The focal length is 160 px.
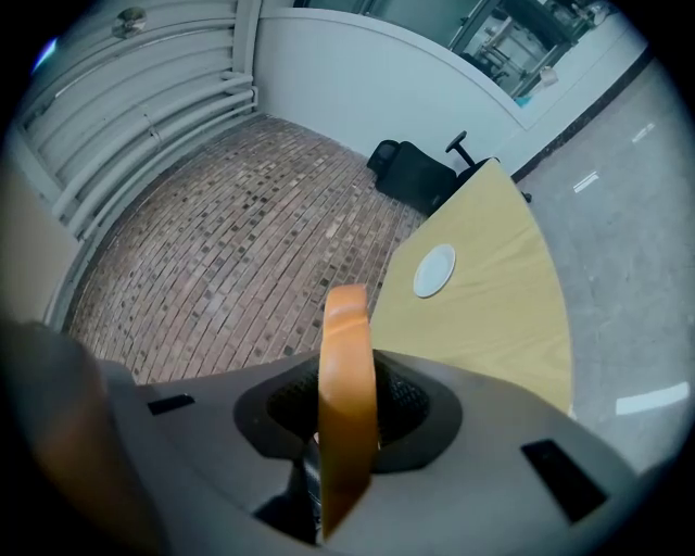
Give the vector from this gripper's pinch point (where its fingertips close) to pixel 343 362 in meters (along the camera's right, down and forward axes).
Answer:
(0.004, -0.009, -0.029)

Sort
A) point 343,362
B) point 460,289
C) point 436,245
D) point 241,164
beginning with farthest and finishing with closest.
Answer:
point 241,164, point 436,245, point 460,289, point 343,362

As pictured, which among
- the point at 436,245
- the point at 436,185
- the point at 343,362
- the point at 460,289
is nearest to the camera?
the point at 343,362

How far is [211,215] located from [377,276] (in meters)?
1.080

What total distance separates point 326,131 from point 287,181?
86.2 cm

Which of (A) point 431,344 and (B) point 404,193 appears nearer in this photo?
(A) point 431,344

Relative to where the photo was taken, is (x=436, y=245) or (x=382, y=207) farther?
(x=382, y=207)

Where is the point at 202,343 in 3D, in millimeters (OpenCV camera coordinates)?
(-683, 323, 576)

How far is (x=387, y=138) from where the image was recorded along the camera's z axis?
3.960 feet

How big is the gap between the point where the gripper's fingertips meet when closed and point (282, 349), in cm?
72.3

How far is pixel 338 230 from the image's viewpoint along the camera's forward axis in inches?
39.82

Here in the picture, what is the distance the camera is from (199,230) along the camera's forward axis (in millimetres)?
731

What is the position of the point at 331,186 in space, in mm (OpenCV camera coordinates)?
(-134, -656, 1134)

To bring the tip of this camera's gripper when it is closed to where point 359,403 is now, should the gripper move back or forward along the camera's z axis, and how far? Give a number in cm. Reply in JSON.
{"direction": "back", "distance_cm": 4.3}

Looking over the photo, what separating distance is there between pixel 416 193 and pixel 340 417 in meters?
1.431

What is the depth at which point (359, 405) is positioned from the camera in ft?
0.208

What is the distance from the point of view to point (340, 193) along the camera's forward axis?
1131 mm

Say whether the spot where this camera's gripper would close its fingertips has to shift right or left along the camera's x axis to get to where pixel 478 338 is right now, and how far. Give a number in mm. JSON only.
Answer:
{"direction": "right", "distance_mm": 206}

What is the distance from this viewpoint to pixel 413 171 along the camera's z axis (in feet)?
3.815

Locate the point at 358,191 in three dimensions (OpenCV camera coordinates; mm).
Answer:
(71, -644, 1200)

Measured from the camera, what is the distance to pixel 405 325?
0.422m

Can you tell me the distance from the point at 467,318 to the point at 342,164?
58.20 inches

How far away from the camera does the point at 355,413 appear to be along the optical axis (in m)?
0.061

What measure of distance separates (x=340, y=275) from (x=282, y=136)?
144.2 centimetres

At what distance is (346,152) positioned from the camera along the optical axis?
53.55 inches

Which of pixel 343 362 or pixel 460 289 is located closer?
pixel 343 362

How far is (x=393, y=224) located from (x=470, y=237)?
0.910 metres
